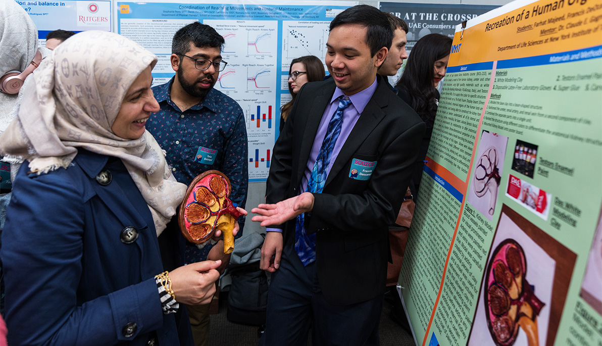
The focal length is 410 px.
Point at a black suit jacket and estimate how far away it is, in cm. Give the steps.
Position in the image: (345, 195)
Edges: (333, 80), (347, 304)
Size in the image = √((347 - 333)² + (304 - 80)²) = 224 px
Real size ≈ 60.7 cm
Depth = focal length × real size / size in the image = 410 × 60.7 / 224 = 111.1 cm
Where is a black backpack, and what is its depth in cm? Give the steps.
Position in the image: (247, 295)
Edges: (247, 324), (248, 264)
Size in the image = √((248 - 247)² + (324 - 264)²) = 60 px
Real size ≈ 26.7 cm
Depth = focal length × real size / size in the image = 410 × 26.7 / 60 = 182.4 cm
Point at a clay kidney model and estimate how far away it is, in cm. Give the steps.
Position in the image: (208, 209)
Edges: (208, 170), (208, 239)
Size in the image = 239 - 170 = 69 px
Real size ≈ 15.8 cm
Depth = focal length × real size / size in the image = 410 × 15.8 / 69 = 93.9 cm
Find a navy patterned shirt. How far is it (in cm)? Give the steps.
Position in the image: (203, 145)
Edges: (172, 78), (236, 237)
Size in the image = √((236 - 172)² + (237 - 78)²) = 171 px
Real size ≈ 59.4 cm
Depth = focal length × real size / size in the image = 410 × 59.4 / 171 = 142.4 cm
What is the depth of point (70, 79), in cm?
75.7
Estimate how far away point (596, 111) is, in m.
0.596
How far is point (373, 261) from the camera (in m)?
1.150
